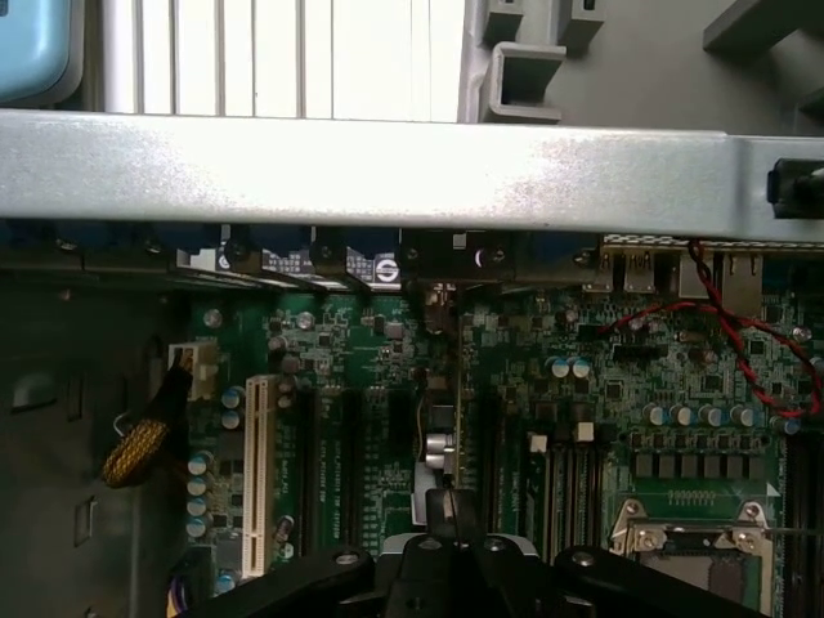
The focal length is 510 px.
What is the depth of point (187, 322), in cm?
22.8
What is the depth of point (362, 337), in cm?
22.9
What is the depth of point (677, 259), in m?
0.205
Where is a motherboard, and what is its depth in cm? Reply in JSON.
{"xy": [625, 440], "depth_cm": 23.1}
